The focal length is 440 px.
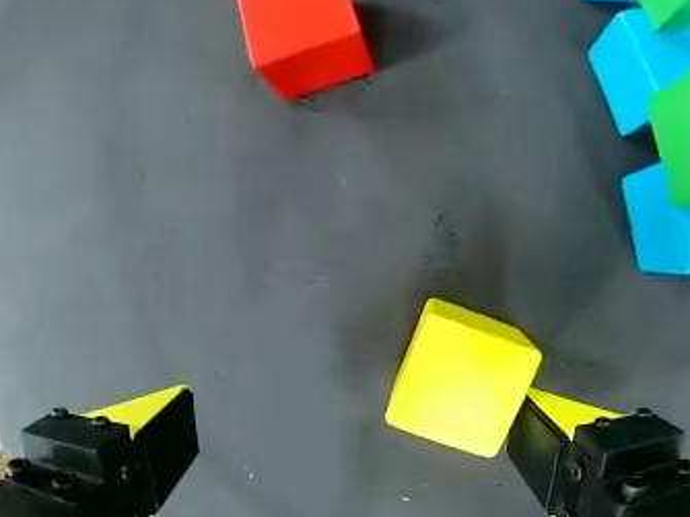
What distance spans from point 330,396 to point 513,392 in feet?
0.202

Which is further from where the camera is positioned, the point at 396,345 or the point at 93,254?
the point at 93,254

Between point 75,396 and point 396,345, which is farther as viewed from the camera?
point 75,396

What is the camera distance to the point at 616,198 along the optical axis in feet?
0.373

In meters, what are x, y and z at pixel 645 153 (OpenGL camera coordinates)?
(0.095, 0.033, -0.111)

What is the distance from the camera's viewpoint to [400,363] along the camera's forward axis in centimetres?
12.9

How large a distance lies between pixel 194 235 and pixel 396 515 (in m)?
0.119

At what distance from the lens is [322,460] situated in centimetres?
13.6

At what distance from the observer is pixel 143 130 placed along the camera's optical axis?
0.477 ft

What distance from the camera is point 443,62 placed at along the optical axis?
12.3cm

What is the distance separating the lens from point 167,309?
14.5 centimetres

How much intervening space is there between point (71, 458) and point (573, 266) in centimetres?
13.4

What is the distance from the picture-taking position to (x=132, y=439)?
71 millimetres

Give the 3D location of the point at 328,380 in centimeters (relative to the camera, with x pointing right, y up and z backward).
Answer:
(-0.5, -3.8, -13.4)

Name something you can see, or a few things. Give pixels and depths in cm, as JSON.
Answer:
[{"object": "yellow cube", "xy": [462, 375], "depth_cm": 9.5}, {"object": "red cube", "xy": [303, 21], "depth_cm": 10.2}, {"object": "counter", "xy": [254, 235], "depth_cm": 13.7}]

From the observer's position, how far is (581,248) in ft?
0.384

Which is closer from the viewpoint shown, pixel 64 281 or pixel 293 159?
pixel 293 159

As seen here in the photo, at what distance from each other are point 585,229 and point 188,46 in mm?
151
